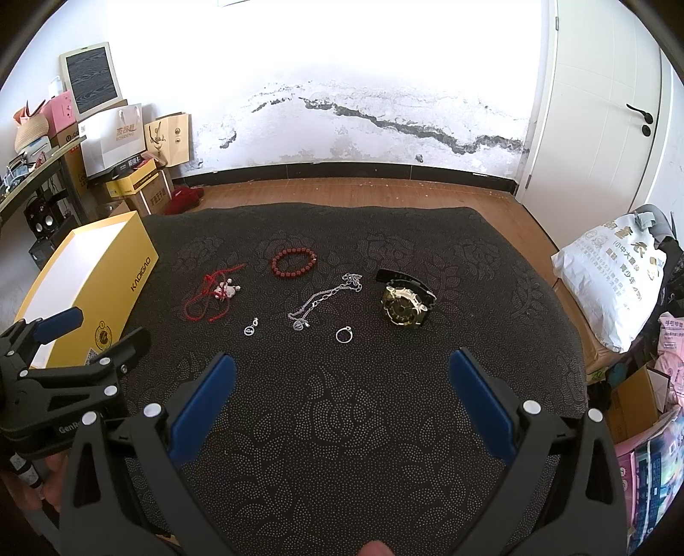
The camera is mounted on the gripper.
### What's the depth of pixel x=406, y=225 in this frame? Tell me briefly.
Close to 18.1 inches.

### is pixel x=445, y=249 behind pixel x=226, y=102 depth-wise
no

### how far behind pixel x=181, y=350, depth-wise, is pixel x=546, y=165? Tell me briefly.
The gap is 33.6 inches.

